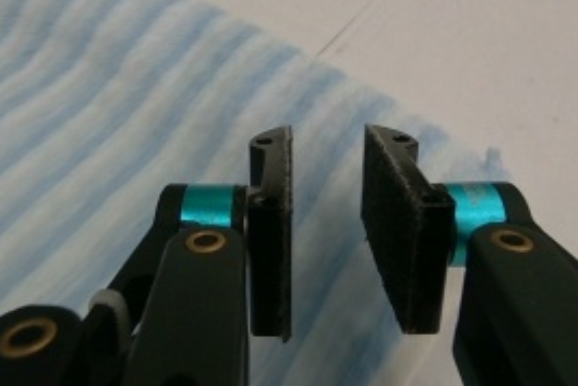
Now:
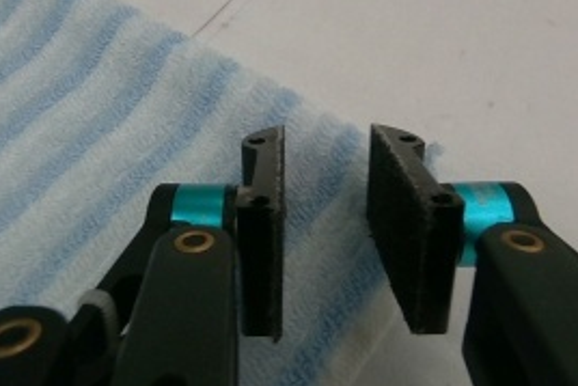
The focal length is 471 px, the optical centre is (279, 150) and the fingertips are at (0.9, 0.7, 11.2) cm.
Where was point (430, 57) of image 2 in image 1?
[505, 81]
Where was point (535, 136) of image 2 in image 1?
out of view
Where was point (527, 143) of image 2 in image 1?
out of view
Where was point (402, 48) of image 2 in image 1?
[482, 74]
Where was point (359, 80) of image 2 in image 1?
[449, 97]
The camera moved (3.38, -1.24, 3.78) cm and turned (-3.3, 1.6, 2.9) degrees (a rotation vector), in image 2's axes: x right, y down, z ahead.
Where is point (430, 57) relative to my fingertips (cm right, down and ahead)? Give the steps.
In image 1: (505, 81)
Lens distortion: small
Corrected for the turn = (505, 81) rotated by (3.3, -1.6, -2.9) degrees = (487, 43)
Disparity in x = 487 − 430 = 57 px
Pixels from centre = 487 − 279 = 208 px
Depth = (focal length × move right − pixels from centre × move ahead) / disparity = (471 × 3.38 − 208 × 3.78) / 57 = (1591.98 − 786.24) / 57 = 805.74 / 57 = 14.1 cm
Right of the camera = (x − centre x) × depth / focal length = (430 − 279) × 14.1 / 471 = 4.5 cm
Down from the camera = (y − centre y) × depth / focal length = (57 − 150) × 14.1 / 471 = -2.8 cm
Offset = (right, down, depth) − fingertips = (4.5, -2.8, 14.1) − (0.9, 0.7, 11.2) = (3.6, -3.5, 2.9) cm
Between the fingers? no
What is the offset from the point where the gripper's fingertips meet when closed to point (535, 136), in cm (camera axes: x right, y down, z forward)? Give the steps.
In image 1: out of view, so can't triangulate
Depth ≈ 12.1 cm
Right of the camera = (x − centre x) × depth / focal length = (535 − 279) × 12.1 / 471 = 6.6 cm
Down from the camera = (y − centre y) × depth / focal length = (136 − 150) × 12.1 / 471 = -0.4 cm
Offset = (right, down, depth) − fingertips = (6.6, -0.4, 12.1) − (0.9, 0.7, 11.2) = (5.7, -1.1, 0.9) cm
Between the fingers? no
